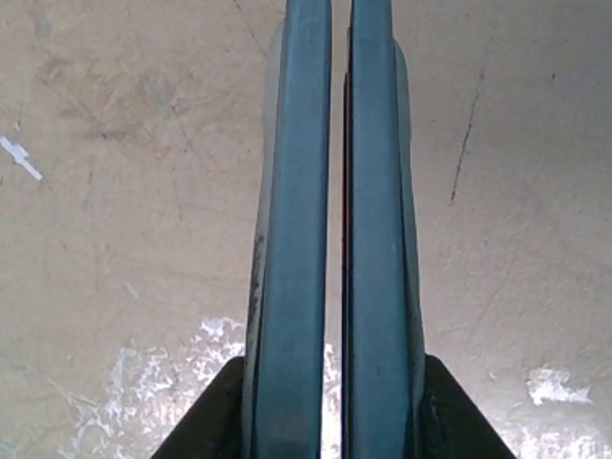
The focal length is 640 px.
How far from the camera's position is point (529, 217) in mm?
237

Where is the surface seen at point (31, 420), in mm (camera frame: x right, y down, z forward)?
(-128, 89, 309)

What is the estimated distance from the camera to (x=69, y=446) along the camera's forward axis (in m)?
0.304

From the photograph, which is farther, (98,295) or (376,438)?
(98,295)

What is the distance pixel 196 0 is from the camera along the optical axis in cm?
27.3

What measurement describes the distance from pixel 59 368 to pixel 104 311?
0.121 ft

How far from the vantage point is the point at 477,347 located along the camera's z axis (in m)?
0.246

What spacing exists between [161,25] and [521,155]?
0.537 ft

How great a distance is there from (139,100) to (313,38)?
0.682ft

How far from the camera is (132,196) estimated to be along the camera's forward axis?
287mm

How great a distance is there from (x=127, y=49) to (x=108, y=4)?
0.079 ft

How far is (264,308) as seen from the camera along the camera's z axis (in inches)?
3.17

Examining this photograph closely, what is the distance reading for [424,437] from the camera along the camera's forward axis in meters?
0.078

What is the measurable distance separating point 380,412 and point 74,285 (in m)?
0.249

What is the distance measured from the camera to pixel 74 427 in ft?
0.991

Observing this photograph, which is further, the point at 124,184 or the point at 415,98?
the point at 124,184

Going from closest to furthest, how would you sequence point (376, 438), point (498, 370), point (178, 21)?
point (376, 438) → point (498, 370) → point (178, 21)

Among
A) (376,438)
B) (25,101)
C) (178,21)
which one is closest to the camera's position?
(376,438)

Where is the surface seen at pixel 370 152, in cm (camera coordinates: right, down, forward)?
(0.9, -1.1, 8.9)

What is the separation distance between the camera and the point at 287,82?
89 millimetres

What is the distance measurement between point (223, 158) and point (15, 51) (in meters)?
0.122

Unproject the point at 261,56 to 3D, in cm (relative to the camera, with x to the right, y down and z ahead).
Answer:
(-1.9, -7.3, 26.5)

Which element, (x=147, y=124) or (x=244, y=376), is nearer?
(x=244, y=376)
